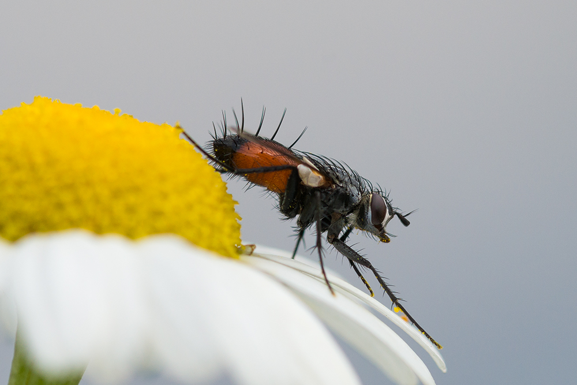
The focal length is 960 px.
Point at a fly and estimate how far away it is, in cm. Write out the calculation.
Location: (311, 193)
Endpoints: (214, 127), (441, 347)
Size in the image = √((441 − 214)² + (347 − 127)²) = 316 px
Actual size ≈ 1.3 cm
Depth = focal length × actual size / size in the image = 960 × 1.3 / 316 = 3.9 cm
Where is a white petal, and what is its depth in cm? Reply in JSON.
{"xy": [357, 295], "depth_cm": 3.8}
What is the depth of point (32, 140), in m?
0.03
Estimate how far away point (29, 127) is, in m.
0.03
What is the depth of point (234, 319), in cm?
2.7
